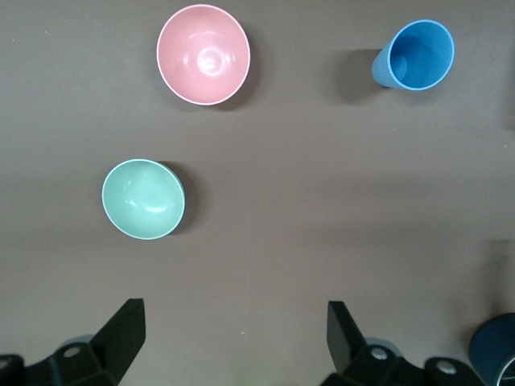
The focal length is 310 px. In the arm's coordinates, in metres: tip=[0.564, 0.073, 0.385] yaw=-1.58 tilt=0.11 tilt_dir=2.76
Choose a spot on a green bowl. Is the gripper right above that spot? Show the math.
Green bowl: pixel (143, 201)
Going straight down, the gripper lands at: (259, 180)
Error right in the image ≈ -0.204 m
Error up in the image ≈ -0.034 m
Image right, in the arm's axes = (cos(yaw), sin(yaw)) = (cos(-1.58), sin(-1.58)) = (-0.009, -1.000)
Image up, in the arm's axes = (-sin(yaw), cos(yaw)) = (1.000, -0.009)
Move = error right · image right + error up · image up = -0.204 · (-0.009, -1.000) + (-0.034) · (1.000, -0.009) = (-0.032, 0.204) m
Target = tip + move = (0.564, 0.073) + (-0.032, 0.204) = (0.532, 0.277) m
Distance to move = √((-0.032)² + 0.204²) = 0.206 m
Lined up (within 0.02 m)? 0.206 ≥ 0.02, so no
